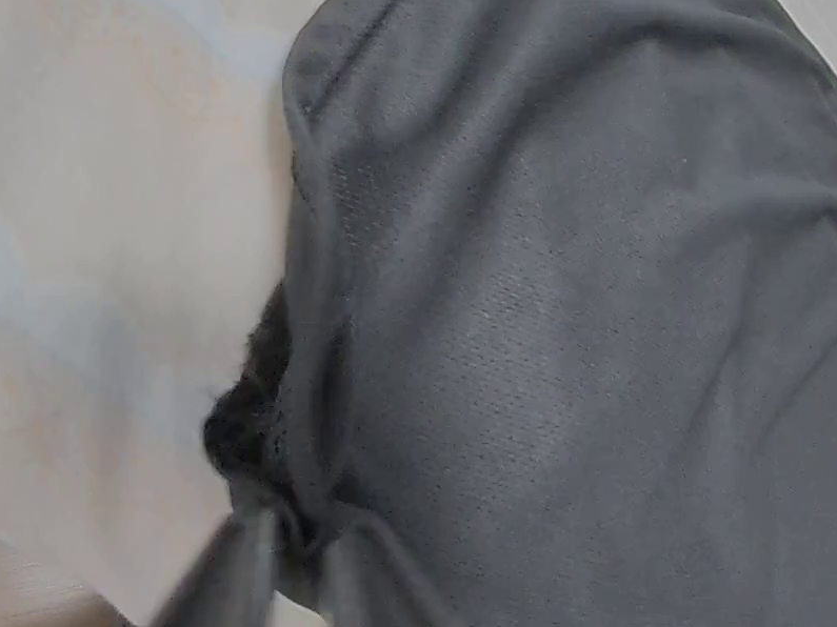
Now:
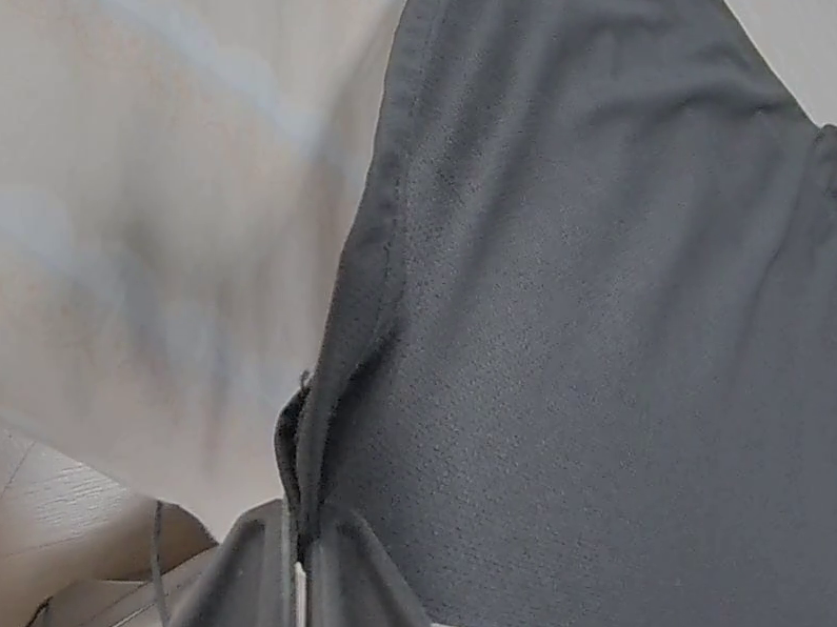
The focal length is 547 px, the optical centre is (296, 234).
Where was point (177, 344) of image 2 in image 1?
[51, 341]
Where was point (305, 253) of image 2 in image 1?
[250, 212]
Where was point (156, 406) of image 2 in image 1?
[23, 436]
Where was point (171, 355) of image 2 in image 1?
[42, 357]
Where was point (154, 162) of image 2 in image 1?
[34, 86]
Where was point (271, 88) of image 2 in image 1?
[206, 4]
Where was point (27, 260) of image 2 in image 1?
out of view
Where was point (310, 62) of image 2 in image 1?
out of view
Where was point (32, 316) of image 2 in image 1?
out of view
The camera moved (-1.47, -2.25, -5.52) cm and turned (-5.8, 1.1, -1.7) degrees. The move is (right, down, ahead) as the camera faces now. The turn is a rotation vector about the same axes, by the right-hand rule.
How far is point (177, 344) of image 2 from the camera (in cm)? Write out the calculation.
Same point in image 1: (51, 341)
Lens distortion: too large to triangulate
Depth ≈ 15.3 cm
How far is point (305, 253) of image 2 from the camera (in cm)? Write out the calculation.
Same point in image 1: (250, 212)
Lens distortion: small
Without the rotation = (250, 212) rotated by (5.8, -1.1, 1.7) degrees = (240, 155)
Parallax in y = 155 − 253 = -98 px
Pixels from centre = 155 − 234 = -79 px
Depth = (focal length × move down − pixels from centre × move ahead) / parallax = (547 × (-2.25) − (-79) × (-5.52)) / (-98) = (-1230.75 − 436.08) / (-98) = -1666.83 / (-98) = 17.0 cm
